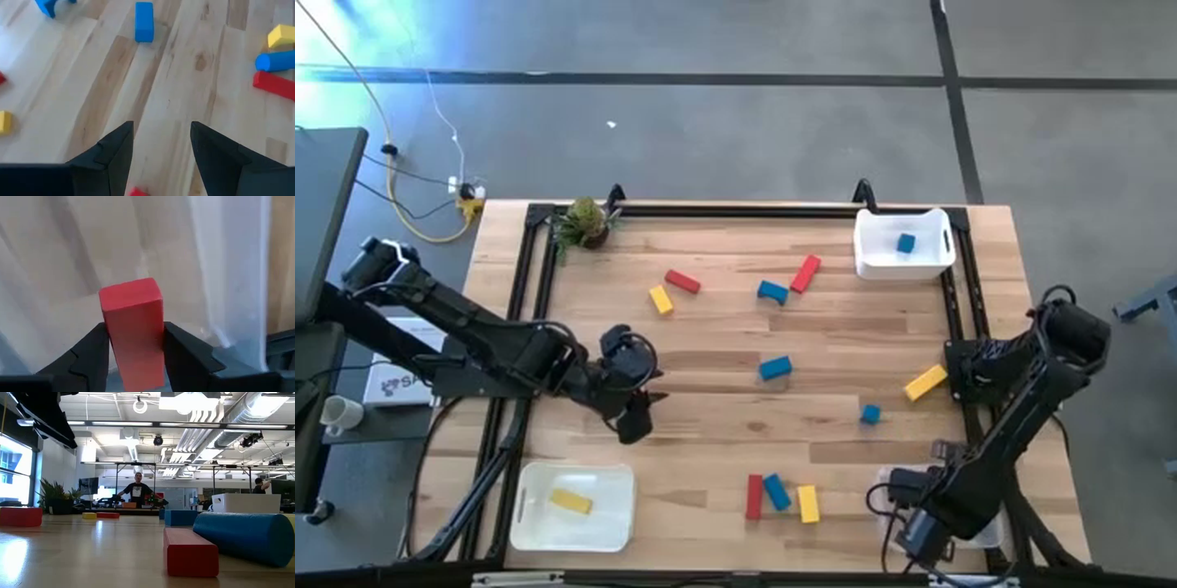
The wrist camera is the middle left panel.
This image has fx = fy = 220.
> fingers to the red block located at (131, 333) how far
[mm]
16 millimetres
